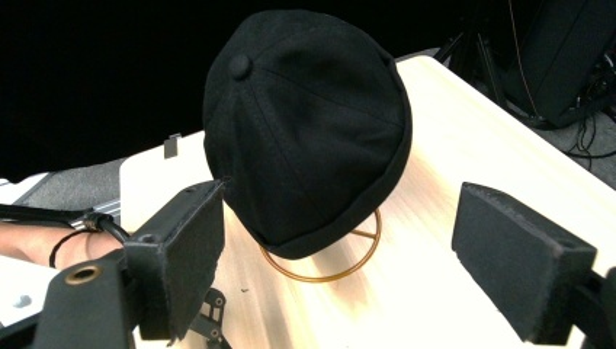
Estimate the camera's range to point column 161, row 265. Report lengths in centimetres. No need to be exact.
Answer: 6 cm
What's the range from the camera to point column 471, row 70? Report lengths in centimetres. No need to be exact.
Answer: 148 cm
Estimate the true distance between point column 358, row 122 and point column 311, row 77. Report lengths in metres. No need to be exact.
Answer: 0.04 m
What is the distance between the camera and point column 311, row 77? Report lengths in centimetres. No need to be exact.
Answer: 21 cm
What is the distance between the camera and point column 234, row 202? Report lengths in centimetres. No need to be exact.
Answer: 24 cm
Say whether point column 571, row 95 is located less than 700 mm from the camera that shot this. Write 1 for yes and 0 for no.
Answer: 0
